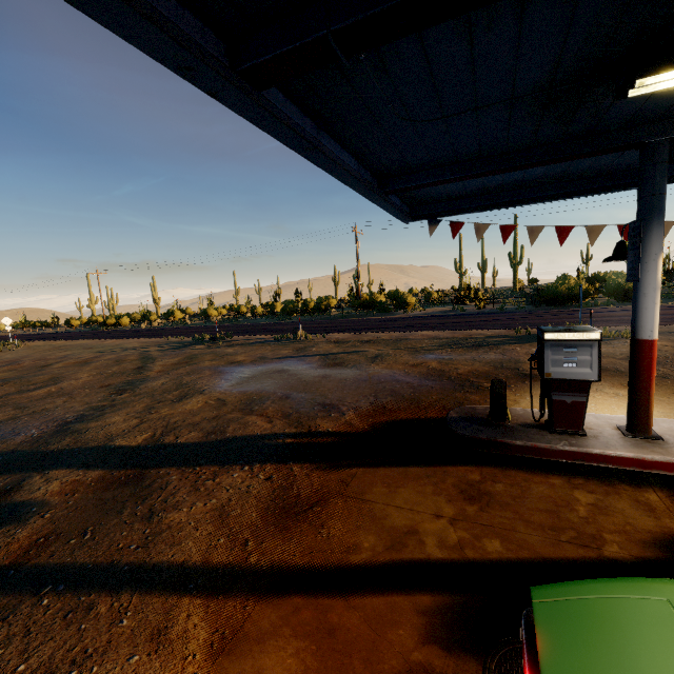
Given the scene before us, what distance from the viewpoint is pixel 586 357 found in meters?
4.65

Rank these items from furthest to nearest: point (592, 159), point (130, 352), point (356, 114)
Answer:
point (130, 352) > point (592, 159) > point (356, 114)

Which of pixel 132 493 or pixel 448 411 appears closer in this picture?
pixel 132 493

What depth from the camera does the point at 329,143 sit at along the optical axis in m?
3.92

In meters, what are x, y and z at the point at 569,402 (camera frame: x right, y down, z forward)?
(3.34, 0.95, 4.85)

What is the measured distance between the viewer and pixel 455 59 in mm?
2752

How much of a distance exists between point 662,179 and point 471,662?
5590 millimetres

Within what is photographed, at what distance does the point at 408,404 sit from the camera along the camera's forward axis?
721 cm

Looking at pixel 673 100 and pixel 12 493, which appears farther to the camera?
pixel 12 493

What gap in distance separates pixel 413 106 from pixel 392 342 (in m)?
11.3

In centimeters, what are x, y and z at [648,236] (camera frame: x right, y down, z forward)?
(403, -130, 436)

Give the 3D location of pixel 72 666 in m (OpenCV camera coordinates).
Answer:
(-1.87, 2.33, 2.38)

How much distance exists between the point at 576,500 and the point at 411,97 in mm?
4621

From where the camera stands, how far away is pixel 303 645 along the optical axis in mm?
2424

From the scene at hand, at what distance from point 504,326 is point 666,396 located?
9.17 meters

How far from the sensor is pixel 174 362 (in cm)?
1463

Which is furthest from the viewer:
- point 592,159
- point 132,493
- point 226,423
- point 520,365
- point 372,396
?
point 520,365

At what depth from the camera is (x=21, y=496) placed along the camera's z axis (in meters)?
4.63

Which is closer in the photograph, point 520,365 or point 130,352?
point 520,365

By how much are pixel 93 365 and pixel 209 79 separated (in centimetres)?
1730

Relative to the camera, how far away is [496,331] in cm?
1478

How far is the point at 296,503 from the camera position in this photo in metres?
4.14

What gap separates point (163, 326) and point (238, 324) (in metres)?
13.9
